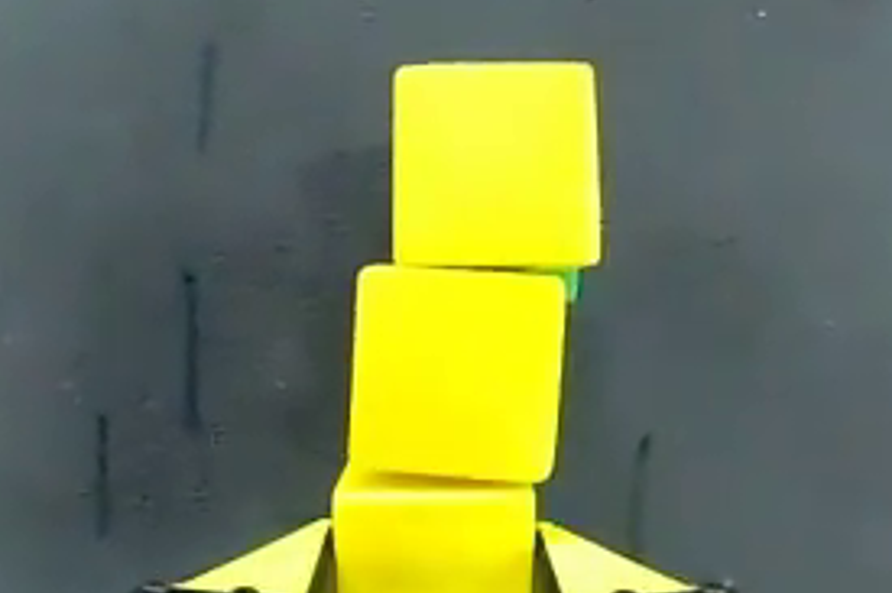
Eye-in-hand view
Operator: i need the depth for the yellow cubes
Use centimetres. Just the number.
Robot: 9.8
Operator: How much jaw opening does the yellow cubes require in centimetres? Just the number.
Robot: 3.0
